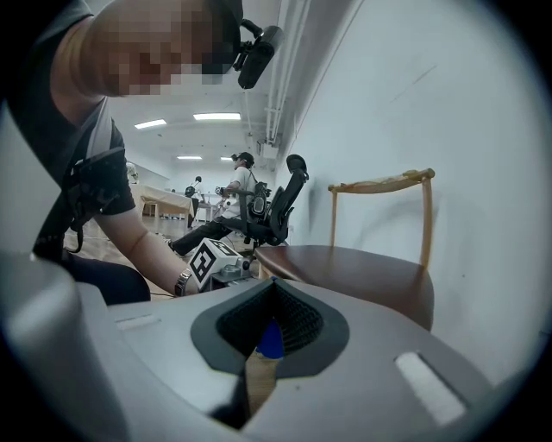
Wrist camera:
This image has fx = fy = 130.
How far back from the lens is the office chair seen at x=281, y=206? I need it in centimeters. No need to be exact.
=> roughly 116 cm
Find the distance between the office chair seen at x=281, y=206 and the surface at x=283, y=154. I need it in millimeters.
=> roughly 3234 mm
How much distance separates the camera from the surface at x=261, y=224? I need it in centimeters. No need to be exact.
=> roughly 124 cm
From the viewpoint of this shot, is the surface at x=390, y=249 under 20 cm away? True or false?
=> false
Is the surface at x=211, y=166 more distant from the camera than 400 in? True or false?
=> false
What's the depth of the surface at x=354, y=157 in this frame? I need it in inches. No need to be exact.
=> roughly 27 in
